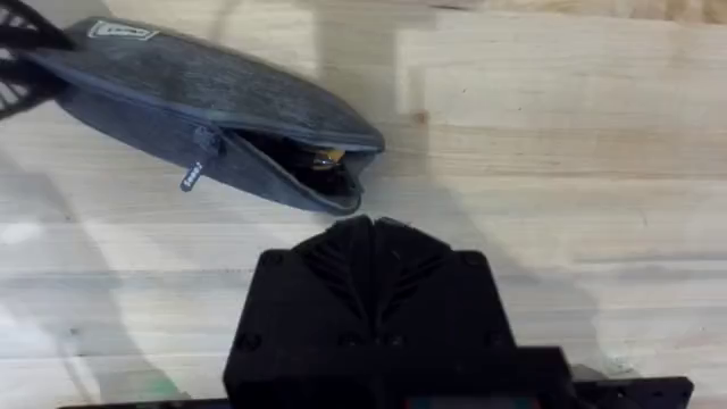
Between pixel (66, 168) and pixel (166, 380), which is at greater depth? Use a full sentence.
Looking at pixel (66, 168) and pixel (166, 380), the one further back is pixel (166, 380).
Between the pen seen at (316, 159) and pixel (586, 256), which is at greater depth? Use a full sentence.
Looking at the pen seen at (316, 159) and pixel (586, 256), the one further back is pixel (586, 256).
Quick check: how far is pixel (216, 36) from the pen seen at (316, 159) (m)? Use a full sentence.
As the crow flies, pixel (216, 36) to the pen seen at (316, 159) is 0.116 m.
